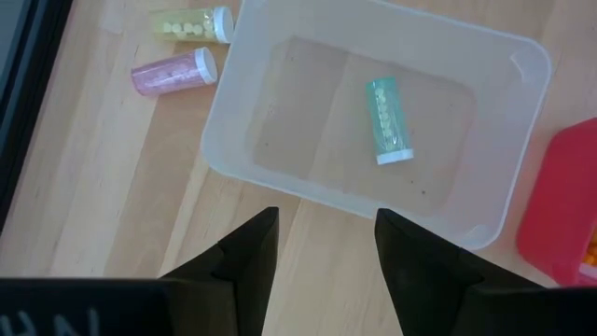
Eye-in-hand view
how about pixel (422, 321), is it farther than 1.5 inches from the camera
(A) Yes
(B) No

A

Need depth of pixel (335, 302) from the camera.
(A) 9.6 inches
(B) 20.1 inches
(C) 4.6 inches
(D) 2.2 inches

A

Checking: how far is pixel (131, 75) from my camera right now?
(A) 19.8 inches
(B) 10.0 inches
(C) 5.1 inches

B

